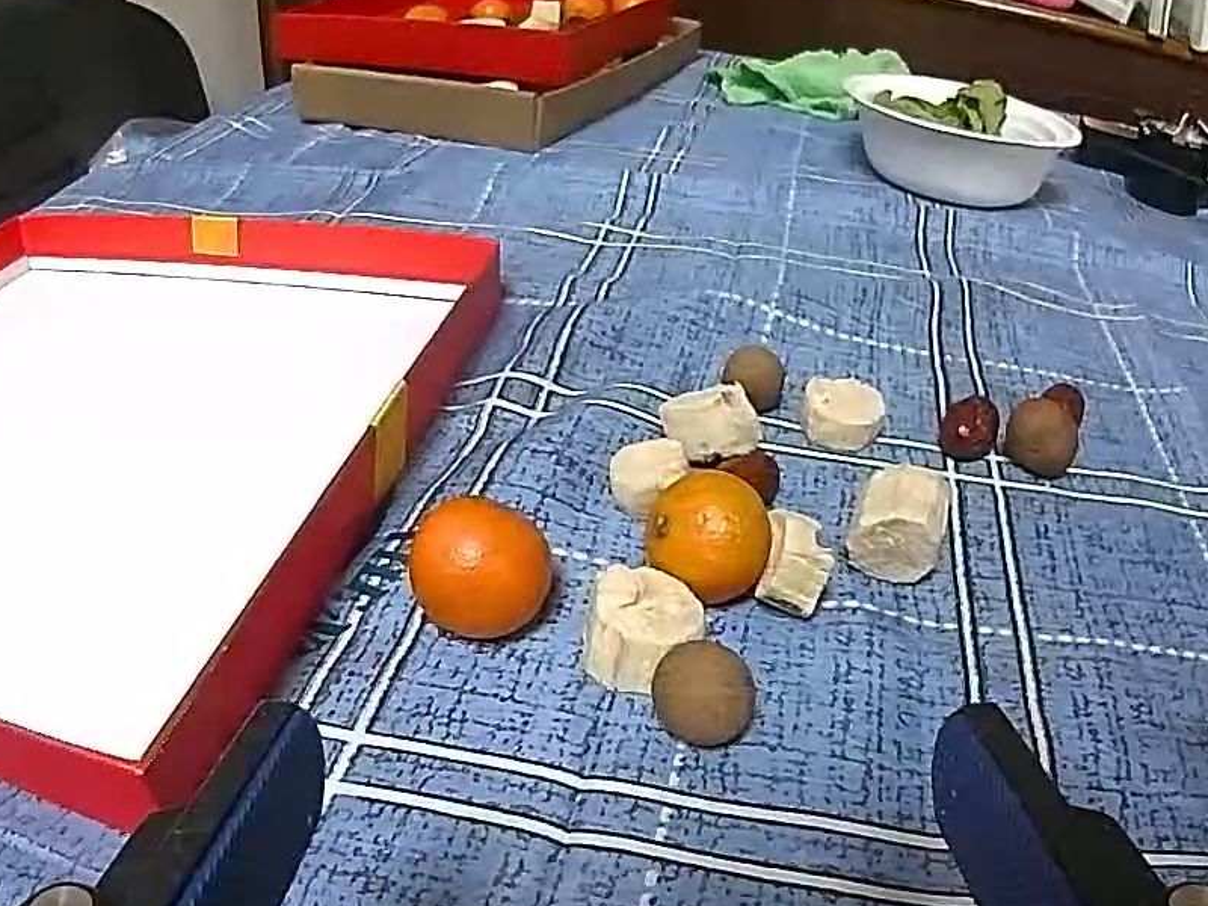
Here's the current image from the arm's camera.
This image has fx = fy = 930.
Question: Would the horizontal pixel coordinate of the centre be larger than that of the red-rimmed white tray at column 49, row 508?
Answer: yes

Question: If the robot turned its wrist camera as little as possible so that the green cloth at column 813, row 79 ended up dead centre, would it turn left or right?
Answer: right

